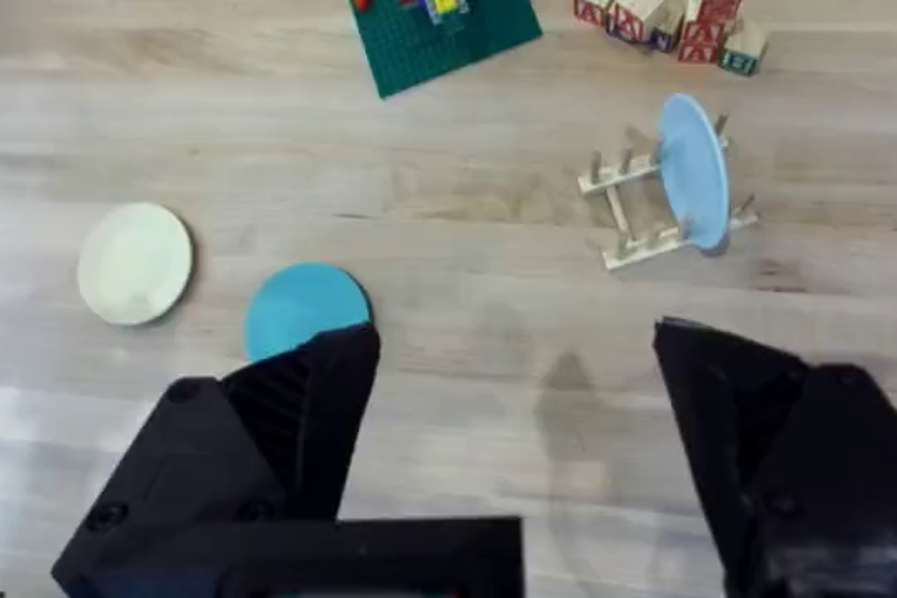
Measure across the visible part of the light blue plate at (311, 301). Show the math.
Actual span: about 10.7 cm
Edges: (246, 324), (355, 283)
Span in pixels = sqrt((355 - 246)^2 + (324 - 283)^2) = 116 px
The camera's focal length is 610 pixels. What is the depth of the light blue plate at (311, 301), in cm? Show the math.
Depth = focal length * actual span / span in pixels = 610 * 10.7 / 116 = 56.3 cm
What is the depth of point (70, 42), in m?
0.626
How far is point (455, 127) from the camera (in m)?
0.552
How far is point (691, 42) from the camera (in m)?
0.503
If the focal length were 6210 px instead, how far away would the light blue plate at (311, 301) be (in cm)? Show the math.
Depth = focal length * actual span / span in pixels = 6210 * 10.7 / 116 = 572.8 cm
